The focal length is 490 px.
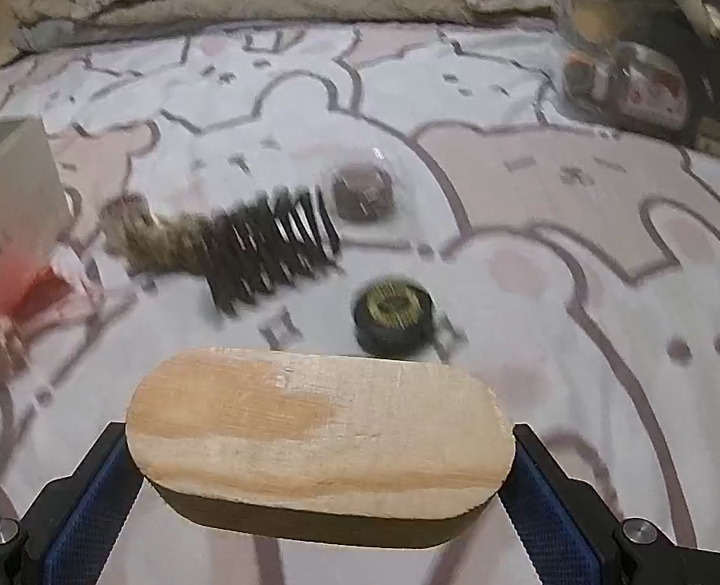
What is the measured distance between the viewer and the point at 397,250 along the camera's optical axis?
352 mm

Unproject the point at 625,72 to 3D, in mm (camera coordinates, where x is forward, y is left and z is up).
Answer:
(455, -300, 243)

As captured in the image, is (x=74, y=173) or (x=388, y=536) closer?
(x=388, y=536)

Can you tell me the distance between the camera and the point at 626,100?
47.1 centimetres

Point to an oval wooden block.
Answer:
(320, 445)

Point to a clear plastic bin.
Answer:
(683, 49)

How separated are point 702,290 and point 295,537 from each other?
1.149 ft

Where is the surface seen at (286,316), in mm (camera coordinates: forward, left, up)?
(312, 46, -15)

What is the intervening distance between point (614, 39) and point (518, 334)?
39.1 cm

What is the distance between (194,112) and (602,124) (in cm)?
48.6

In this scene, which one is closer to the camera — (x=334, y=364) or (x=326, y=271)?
(x=334, y=364)

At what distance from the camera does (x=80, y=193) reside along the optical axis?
1.449ft

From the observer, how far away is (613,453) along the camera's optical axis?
9.00 inches

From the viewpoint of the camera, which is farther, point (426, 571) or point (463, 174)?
point (463, 174)

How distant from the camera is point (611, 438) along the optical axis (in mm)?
236

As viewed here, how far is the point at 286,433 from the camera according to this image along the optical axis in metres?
0.10

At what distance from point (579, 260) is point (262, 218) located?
8.96 inches

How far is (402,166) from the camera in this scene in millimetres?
436

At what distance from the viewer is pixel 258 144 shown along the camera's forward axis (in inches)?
18.74
